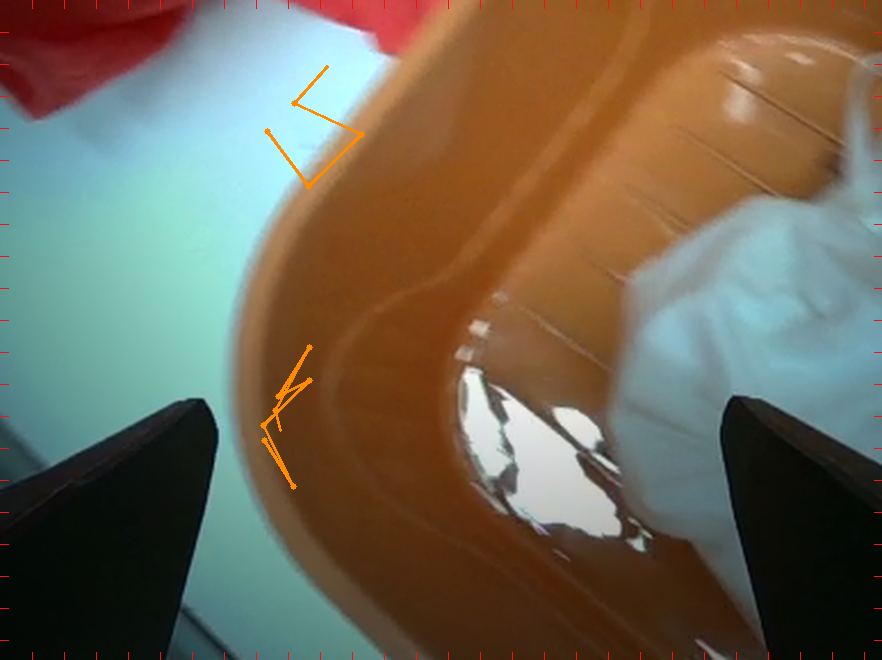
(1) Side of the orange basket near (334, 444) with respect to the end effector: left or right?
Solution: Left, I think.
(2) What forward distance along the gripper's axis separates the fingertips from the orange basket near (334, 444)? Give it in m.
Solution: The orange basket near (334, 444): 0.057 metres.
